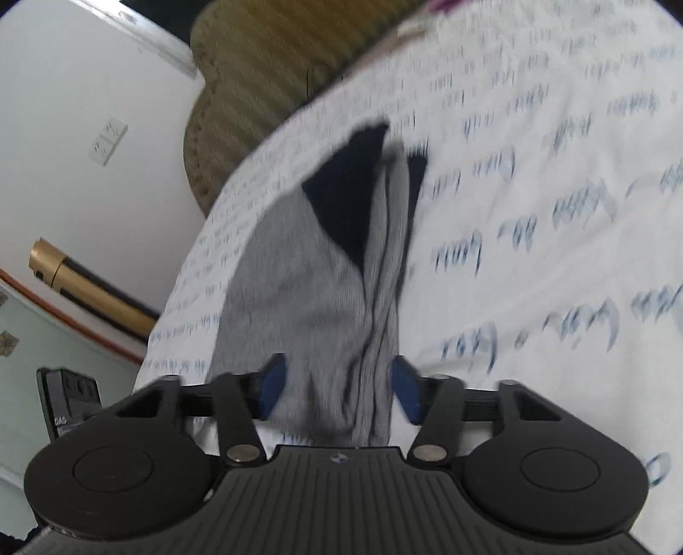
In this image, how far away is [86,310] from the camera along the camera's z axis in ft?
2.781

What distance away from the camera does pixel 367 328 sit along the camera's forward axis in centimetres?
17.5

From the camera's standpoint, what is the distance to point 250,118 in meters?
0.943

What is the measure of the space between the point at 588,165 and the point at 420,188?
0.135 m

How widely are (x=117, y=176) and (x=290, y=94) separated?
0.688 m

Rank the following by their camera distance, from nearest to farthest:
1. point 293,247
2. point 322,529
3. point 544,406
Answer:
point 322,529, point 544,406, point 293,247

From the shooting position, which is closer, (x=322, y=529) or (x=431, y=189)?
(x=322, y=529)

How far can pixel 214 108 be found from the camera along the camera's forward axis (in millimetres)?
886

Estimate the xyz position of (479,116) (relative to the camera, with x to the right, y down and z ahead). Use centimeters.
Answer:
(12.4, -14.9, 23.0)

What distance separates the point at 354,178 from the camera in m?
0.220

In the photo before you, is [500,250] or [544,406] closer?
[544,406]

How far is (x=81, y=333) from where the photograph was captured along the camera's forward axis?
41.13 inches

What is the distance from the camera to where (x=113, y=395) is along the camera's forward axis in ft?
3.367

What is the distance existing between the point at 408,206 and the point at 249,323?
17.7cm

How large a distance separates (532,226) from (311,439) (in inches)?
7.15

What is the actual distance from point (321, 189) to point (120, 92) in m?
1.089

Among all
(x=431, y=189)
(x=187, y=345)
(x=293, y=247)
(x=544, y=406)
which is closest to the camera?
(x=544, y=406)

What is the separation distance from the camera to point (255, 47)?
827 mm

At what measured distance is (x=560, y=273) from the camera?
127 millimetres

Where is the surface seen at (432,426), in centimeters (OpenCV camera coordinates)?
(2.2, 3.3, 6.7)

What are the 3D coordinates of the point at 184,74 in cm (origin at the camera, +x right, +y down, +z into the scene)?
(-54.1, -74.5, 82.8)

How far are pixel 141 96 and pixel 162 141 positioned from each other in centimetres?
20.4

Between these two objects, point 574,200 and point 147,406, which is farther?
point 574,200
